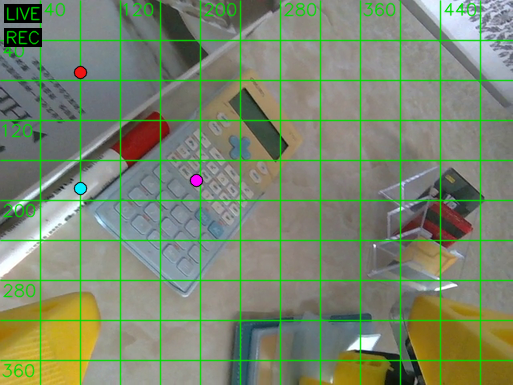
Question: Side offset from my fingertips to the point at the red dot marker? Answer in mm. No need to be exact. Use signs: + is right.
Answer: -86

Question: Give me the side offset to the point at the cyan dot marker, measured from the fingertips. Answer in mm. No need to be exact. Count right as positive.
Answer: -94

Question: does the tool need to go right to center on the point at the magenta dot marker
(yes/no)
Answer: no

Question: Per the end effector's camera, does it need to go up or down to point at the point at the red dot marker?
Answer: up

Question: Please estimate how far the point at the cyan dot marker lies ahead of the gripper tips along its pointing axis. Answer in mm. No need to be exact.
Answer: 85

